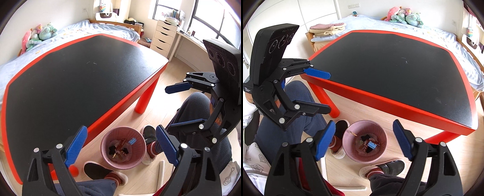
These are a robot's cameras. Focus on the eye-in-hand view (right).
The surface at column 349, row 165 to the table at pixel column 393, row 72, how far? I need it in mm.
~590 mm

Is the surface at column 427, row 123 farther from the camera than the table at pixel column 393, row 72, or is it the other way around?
The table at pixel column 393, row 72

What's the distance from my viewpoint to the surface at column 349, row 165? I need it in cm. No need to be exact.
~48 cm

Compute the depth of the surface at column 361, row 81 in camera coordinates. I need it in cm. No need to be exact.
~23 cm

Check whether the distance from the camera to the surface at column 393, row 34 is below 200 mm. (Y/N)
N

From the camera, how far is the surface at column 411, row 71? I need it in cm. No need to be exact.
~23 cm

